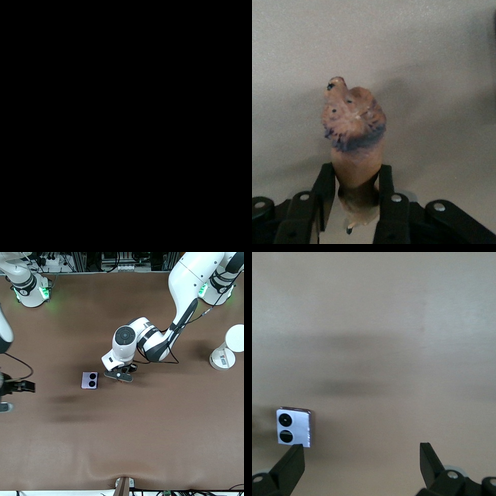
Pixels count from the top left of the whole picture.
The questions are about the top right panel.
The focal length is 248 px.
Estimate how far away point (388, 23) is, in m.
0.173
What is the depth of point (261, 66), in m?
0.174
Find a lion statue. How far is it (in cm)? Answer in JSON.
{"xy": [353, 132], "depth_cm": 11.5}
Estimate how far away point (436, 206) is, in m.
0.110
